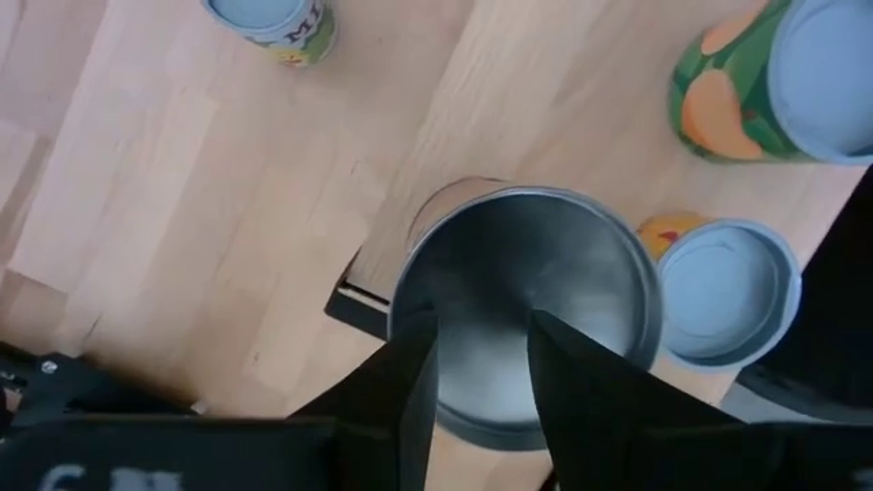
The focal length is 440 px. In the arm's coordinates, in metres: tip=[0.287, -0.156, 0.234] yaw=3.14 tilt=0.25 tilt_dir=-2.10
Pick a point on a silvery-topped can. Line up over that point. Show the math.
Silvery-topped can: at (525, 273)
Where the gripper would land: (472, 314)
Gap right in the picture ≈ 0.014 m
Gap up in the picture ≈ 0.011 m
Picture right, in the arm's axes = (cos(yaw), sin(yaw)) = (cos(3.14), sin(3.14)) = (-1.000, 0.002)
Picture up, in the arm's axes = (-sin(yaw), cos(yaw)) = (-0.002, -1.000)
Move = gap right * picture right + gap up * picture up = 0.014 * (-1.000, 0.002) + 0.011 * (-0.002, -1.000) = (-0.014, -0.011) m
Goal = tip + move = (0.287, -0.156) + (-0.014, -0.011) = (0.273, -0.167) m
Length of the move = sqrt((-0.014)^2 + (-0.011)^2) = 0.018 m
Lined up before moving (within 0.02 m)? 0.018 < 0.02, so yes
